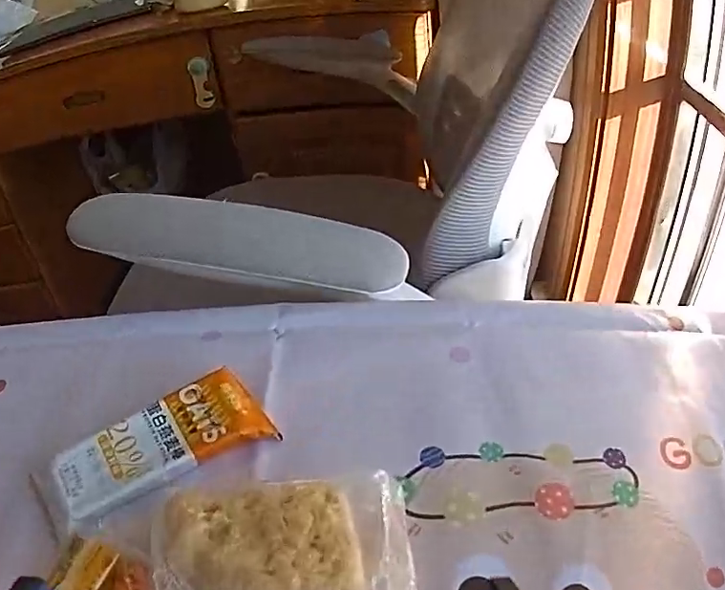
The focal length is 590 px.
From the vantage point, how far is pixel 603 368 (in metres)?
0.320

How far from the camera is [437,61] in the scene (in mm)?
718

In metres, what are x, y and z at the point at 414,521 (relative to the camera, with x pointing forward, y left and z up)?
(0.251, -0.025, -0.101)

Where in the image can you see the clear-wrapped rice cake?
[276, 549]

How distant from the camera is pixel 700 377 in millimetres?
313

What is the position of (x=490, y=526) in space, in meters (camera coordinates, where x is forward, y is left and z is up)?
(0.247, -0.061, -0.101)

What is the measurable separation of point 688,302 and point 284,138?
667 millimetres

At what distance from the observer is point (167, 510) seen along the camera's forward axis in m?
0.226

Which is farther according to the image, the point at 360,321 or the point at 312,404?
the point at 360,321

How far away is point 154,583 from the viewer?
199 mm

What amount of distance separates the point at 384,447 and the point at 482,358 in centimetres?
8.4

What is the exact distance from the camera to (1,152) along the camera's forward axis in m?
0.953

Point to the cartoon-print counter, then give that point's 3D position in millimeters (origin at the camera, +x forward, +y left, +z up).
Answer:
(548, 387), at (310, -104, -47)

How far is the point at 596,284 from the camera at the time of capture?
0.798 meters

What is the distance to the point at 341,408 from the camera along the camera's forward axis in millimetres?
304

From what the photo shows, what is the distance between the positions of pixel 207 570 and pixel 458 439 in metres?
0.140

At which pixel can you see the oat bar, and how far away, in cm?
(156, 447), 26.6 cm

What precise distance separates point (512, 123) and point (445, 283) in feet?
0.495

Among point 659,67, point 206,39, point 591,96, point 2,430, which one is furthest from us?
point 206,39

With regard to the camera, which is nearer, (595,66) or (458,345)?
(458,345)
